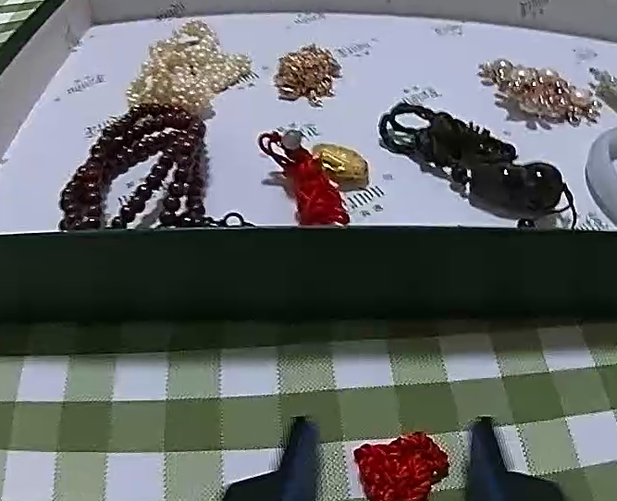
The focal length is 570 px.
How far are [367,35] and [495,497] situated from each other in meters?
0.237

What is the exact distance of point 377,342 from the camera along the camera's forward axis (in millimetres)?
148

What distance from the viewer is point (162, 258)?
0.131 metres

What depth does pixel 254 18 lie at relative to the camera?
0.284 metres

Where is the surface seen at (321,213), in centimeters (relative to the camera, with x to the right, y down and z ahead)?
(0.4, -1.1, 16.7)

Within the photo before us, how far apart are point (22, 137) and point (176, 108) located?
0.230 feet

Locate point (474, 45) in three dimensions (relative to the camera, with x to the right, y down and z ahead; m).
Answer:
(0.081, -0.106, 0.269)

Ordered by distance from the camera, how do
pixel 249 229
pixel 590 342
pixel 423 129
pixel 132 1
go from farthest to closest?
pixel 132 1 > pixel 423 129 > pixel 590 342 > pixel 249 229

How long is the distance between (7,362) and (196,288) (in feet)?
0.202

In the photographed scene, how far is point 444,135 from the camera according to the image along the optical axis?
0.639 ft

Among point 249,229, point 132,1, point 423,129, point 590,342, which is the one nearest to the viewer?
point 249,229

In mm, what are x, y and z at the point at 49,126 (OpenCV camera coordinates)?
(-110, -53, 219)

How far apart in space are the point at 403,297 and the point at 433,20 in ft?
0.664

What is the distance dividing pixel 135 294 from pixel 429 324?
0.079 meters

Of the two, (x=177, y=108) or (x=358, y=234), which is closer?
(x=358, y=234)

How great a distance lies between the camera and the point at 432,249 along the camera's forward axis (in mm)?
129

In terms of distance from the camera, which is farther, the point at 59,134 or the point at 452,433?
the point at 59,134

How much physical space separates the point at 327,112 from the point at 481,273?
0.359 ft

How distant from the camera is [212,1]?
0.287 m

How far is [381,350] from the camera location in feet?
0.479

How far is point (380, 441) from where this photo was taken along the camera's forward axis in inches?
5.06

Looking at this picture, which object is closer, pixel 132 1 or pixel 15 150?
pixel 15 150

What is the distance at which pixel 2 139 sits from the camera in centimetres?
20.6
